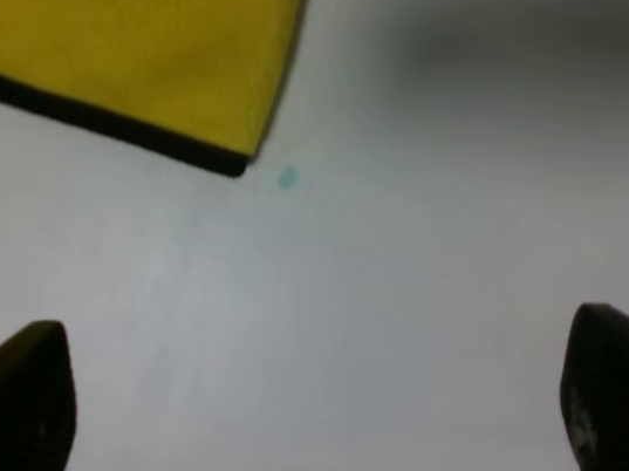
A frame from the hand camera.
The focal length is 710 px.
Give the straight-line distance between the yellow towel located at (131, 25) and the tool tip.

roughly 0.164 m

